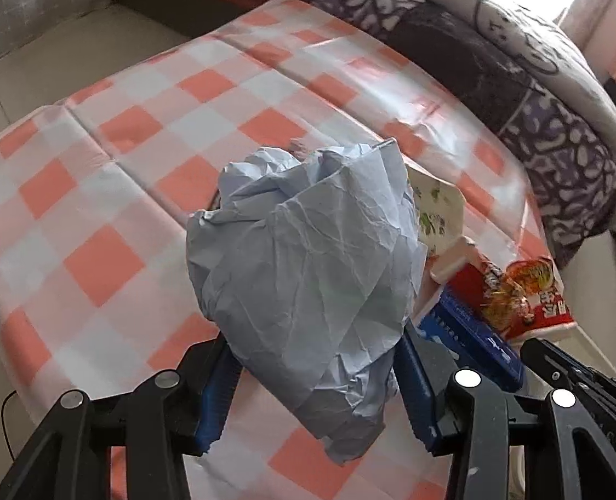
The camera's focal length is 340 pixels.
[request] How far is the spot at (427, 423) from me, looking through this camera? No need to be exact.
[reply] 0.07 m
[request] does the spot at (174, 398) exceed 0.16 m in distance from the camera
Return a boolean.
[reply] false
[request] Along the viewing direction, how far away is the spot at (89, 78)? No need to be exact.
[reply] 0.73 m
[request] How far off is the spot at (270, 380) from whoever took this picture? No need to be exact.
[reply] 0.08 m
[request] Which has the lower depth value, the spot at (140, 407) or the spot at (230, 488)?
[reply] the spot at (140, 407)
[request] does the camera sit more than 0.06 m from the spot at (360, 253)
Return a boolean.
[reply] true
